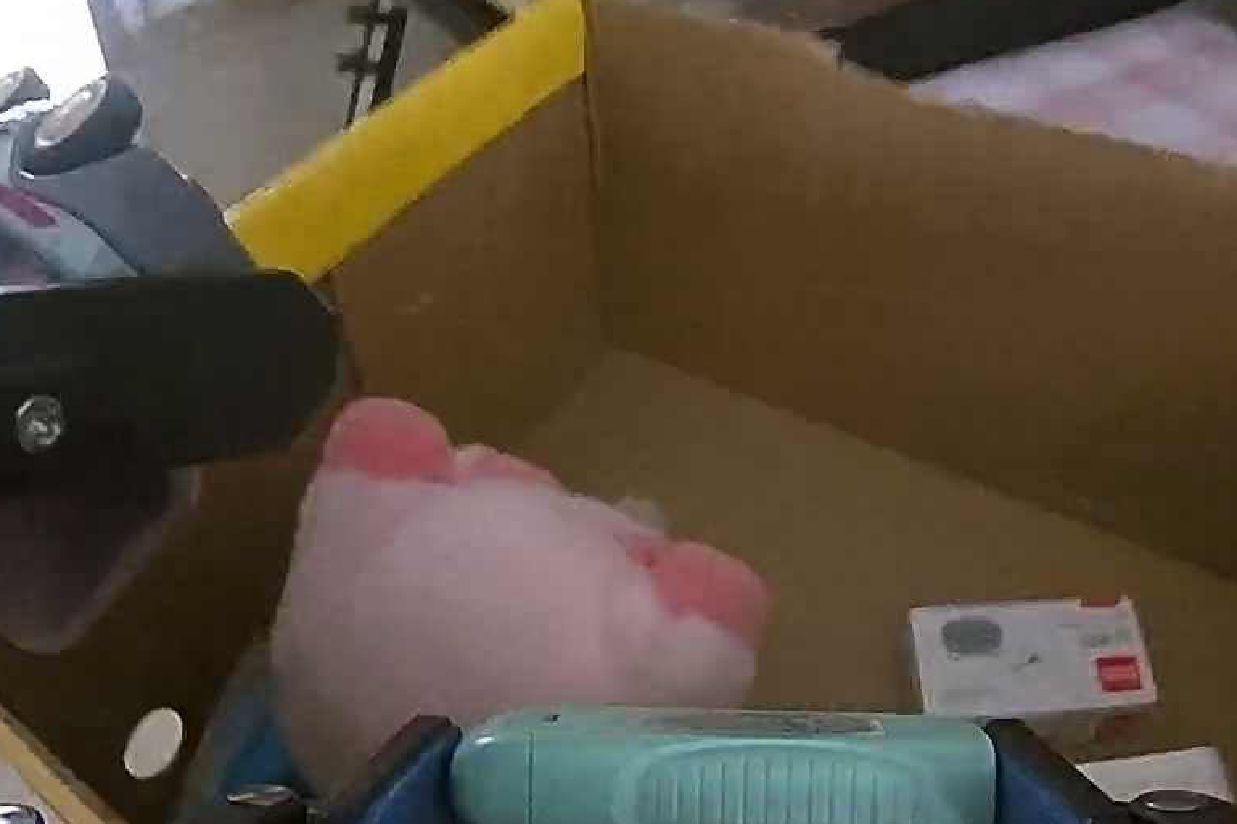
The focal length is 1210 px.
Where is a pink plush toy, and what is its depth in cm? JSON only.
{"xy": [454, 583], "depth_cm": 18.1}
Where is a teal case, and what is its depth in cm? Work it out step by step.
Location: (589, 779)
Endpoints: (450, 781), (994, 794)
Size in the image = √((994 - 450)² + (794 - 781)²) = 544 px
True size ≈ 5.8 cm
Distance = focal length · true size / size in the image = 1210 · 5.8 / 544 = 12.9 cm
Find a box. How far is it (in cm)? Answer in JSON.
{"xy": [901, 351], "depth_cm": 29.4}
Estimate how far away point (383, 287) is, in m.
0.253
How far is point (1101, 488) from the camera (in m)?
0.287
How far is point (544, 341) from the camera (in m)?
0.321
